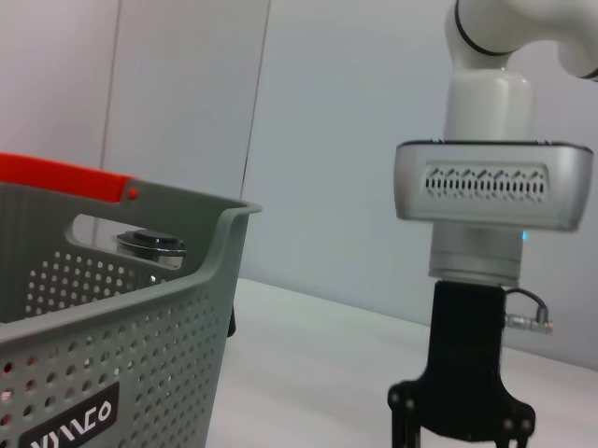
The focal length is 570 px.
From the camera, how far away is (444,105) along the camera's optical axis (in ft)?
2.838

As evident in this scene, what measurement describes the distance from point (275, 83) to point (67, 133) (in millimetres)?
459

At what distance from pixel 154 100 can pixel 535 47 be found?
53.4 cm

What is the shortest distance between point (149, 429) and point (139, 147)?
461 mm

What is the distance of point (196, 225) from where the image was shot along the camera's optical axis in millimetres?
420

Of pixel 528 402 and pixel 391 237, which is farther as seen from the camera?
pixel 391 237

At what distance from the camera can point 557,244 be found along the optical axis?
2.677 feet

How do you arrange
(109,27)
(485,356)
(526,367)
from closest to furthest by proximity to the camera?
(485,356)
(109,27)
(526,367)

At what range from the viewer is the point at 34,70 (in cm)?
52.8

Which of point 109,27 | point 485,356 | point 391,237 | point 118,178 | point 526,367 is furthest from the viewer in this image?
point 391,237

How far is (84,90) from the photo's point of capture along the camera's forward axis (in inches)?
23.38

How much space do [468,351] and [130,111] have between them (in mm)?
482

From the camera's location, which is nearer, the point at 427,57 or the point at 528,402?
the point at 528,402

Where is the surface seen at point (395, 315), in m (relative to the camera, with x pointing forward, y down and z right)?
(0.909, 0.140, 0.163)

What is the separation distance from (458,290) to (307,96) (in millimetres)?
638

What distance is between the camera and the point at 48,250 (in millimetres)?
470

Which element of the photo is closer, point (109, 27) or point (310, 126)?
point (109, 27)

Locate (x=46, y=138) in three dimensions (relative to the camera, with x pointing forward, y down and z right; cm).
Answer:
(55.7, -8.6, -23.9)

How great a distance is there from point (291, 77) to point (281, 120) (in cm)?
7.2

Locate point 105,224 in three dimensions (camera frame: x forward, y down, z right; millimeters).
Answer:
(659, -3, -217)

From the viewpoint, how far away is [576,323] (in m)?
0.813

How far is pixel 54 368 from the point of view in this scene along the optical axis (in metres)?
0.226

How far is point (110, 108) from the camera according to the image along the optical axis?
0.639m
